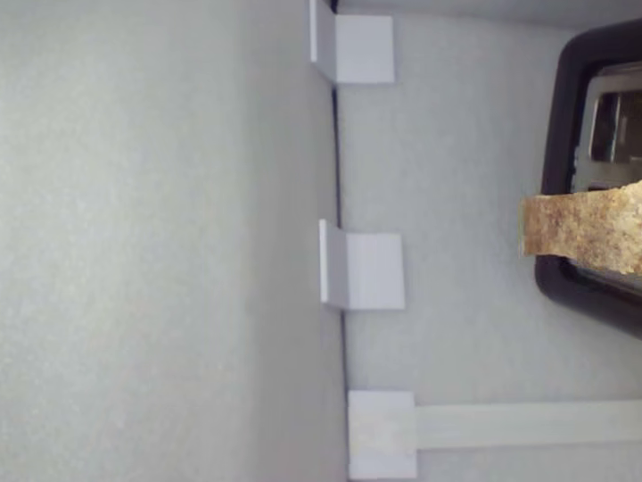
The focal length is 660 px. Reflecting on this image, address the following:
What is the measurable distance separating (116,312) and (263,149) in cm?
18.4

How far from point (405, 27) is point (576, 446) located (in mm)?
428

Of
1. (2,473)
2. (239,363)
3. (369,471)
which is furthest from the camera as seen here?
(369,471)

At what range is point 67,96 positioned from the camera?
1.288 feet

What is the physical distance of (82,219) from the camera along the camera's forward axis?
380 millimetres

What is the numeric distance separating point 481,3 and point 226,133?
0.323 meters

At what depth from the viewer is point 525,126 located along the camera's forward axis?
2.186ft

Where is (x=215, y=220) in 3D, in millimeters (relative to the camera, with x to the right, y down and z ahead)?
(-71, -14, 451)

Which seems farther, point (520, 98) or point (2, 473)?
point (520, 98)

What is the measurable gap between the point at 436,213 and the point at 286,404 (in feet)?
0.800

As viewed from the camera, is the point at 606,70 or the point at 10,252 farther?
the point at 606,70

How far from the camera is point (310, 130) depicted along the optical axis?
579mm

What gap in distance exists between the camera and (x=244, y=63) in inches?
20.01

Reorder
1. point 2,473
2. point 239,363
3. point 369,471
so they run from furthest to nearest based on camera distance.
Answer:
point 369,471 → point 239,363 → point 2,473

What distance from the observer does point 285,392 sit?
0.481 meters

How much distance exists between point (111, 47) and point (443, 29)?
0.367 m

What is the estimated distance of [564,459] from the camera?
2.081 ft

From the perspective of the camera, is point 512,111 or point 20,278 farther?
point 512,111

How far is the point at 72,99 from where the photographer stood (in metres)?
0.394

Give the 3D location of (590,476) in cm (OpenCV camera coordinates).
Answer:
(24.8, 21.6, 63.9)

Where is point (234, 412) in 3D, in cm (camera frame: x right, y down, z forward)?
(-5.5, 10.9, 43.0)

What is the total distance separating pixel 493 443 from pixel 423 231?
0.197 meters

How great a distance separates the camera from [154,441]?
381 mm
